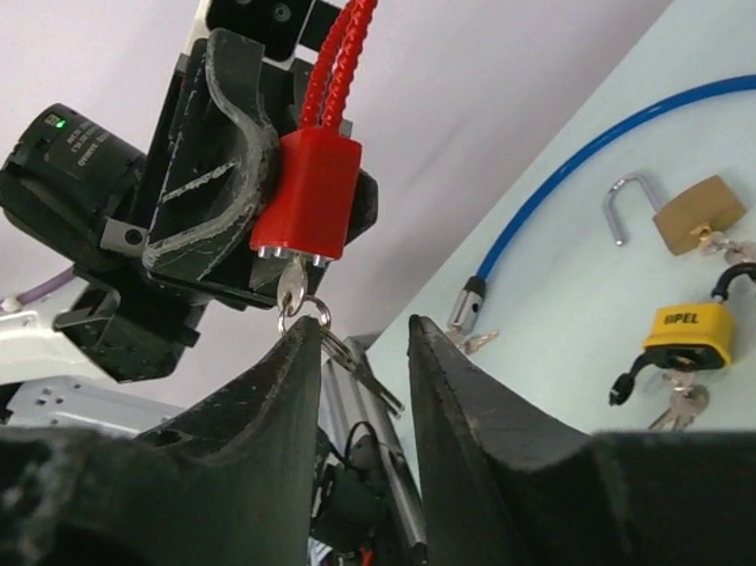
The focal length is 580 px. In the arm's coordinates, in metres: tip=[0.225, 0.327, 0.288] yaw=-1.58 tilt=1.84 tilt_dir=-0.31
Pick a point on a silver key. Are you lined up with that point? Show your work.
Silver key: pixel (687, 400)
Going straight down, the gripper lands at: (365, 327)
Error right in the picture ~ 0.017 m
Error up in the picture ~ 0.158 m (measured parallel to the ground, though from here the point appears below the landing spot)
Picture right, in the arm's axes = (cos(yaw), sin(yaw)) = (cos(-1.58), sin(-1.58)) = (-0.009, -1.000)
Picture up, in the arm's axes = (-sin(yaw), cos(yaw)) = (1.000, -0.009)
Move = error right * picture right + error up * picture up = 0.017 * (-0.009, -1.000) + 0.158 * (1.000, -0.009) = (0.158, -0.018) m
Goal = tip + move = (0.225, 0.327) + (0.158, -0.018) = (0.383, 0.309) m
Distance to move = sqrt(0.158**2 + (-0.018)**2) = 0.159 m
Lined up (within 0.02 m)? 0.159 >= 0.02, so no
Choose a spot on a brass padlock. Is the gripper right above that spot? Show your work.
Brass padlock: pixel (703, 210)
Going straight down, the gripper lands at: (365, 327)
Error right in the picture ~ 0.108 m
Error up in the picture ~ 0.274 m
Picture right, in the arm's axes = (cos(yaw), sin(yaw)) = (cos(-1.58), sin(-1.58)) = (-0.009, -1.000)
Picture up, in the arm's axes = (-sin(yaw), cos(yaw)) = (1.000, -0.009)
Move = error right * picture right + error up * picture up = 0.108 * (-0.009, -1.000) + 0.274 * (1.000, -0.009) = (0.273, -0.110) m
Goal = tip + move = (0.225, 0.327) + (0.273, -0.110) = (0.498, 0.217) m
Distance to move = sqrt(0.273**2 + (-0.110)**2) = 0.294 m
Lined up (within 0.02 m)? 0.294 >= 0.02, so no
